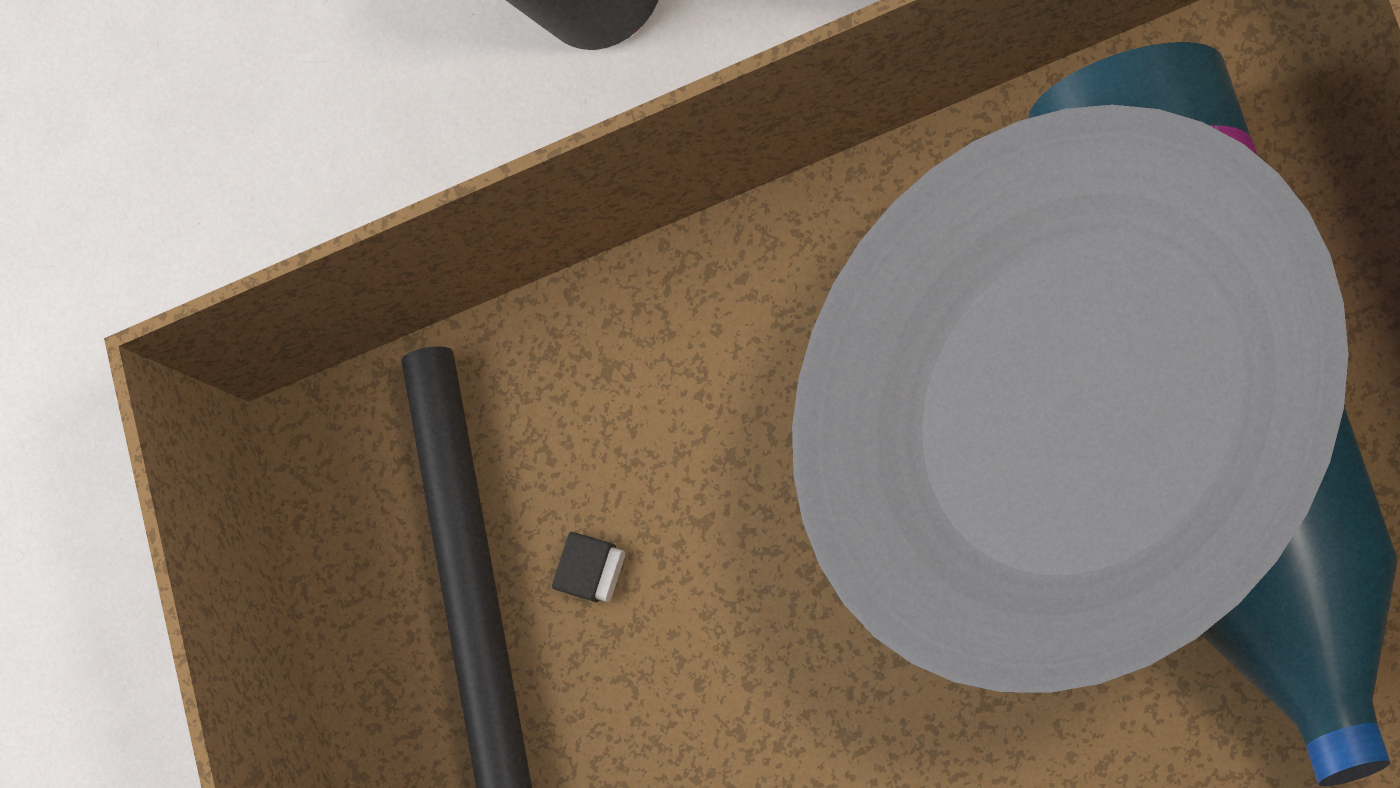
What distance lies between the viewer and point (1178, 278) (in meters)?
1.405

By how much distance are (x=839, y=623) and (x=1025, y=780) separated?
0.370 feet

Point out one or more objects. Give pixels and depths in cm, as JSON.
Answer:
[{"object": "plug", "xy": [588, 568], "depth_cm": 157.9}]

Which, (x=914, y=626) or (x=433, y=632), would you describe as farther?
(x=433, y=632)

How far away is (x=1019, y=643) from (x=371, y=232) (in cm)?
35.9

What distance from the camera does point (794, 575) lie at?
1548 millimetres

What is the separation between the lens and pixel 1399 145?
1482 millimetres

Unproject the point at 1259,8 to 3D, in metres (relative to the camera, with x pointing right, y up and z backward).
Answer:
(0.246, 0.170, -1.521)

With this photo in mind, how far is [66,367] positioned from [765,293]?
1.246ft

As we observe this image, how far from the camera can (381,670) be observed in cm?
162.0

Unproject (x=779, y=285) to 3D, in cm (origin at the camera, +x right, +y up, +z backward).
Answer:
(3.6, 5.0, -158.3)

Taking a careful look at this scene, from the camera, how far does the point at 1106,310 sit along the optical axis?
1419mm

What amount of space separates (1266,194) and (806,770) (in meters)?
0.338

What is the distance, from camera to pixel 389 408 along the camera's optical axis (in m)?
1.650

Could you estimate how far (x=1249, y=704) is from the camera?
145.3 centimetres

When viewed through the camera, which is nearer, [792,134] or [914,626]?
[914,626]

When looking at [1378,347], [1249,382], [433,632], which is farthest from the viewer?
[433,632]

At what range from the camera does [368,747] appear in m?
1.614
